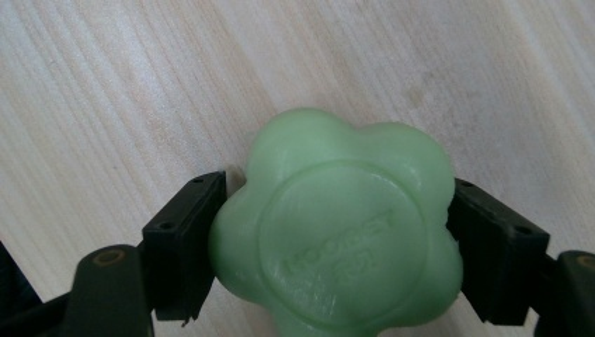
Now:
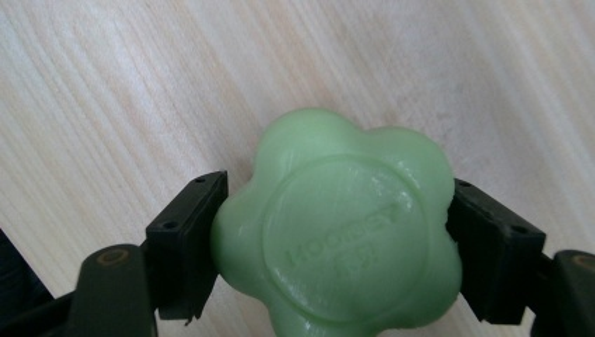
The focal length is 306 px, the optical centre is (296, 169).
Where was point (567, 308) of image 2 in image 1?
on the gripper
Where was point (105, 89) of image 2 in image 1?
[113, 79]
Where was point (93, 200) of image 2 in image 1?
[93, 197]
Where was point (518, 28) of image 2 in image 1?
out of view
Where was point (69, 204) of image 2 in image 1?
[67, 201]
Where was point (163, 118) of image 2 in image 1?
[173, 111]
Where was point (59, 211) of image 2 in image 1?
[56, 208]
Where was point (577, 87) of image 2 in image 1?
out of view
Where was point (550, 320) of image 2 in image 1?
on the gripper
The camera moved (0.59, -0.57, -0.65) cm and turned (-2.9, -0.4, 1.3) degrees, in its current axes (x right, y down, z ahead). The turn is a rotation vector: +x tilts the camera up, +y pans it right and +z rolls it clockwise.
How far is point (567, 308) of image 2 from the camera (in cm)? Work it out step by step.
Match in image 1: it moves with the camera, so can't triangulate
Depth by eye ≈ 5.4 cm
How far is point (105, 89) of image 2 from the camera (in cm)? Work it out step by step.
Match in image 1: (113, 79)
Lens distortion: small
With the camera's turn undone = (113, 79) rotated by (2.9, 0.4, -1.3) degrees = (111, 67)
Disparity in y = 67 − 89 = -22 px
Pixels from centre = 67 − 169 = -102 px
Depth = (focal length × move down − pixels from centre × move ahead) ÷ disparity = (306 × (-0.57) − (-102) × (-0.65)) ÷ (-22) = (-174.42 − 66.3) ÷ (-22) = -240.72 ÷ (-22) = 10.9 cm
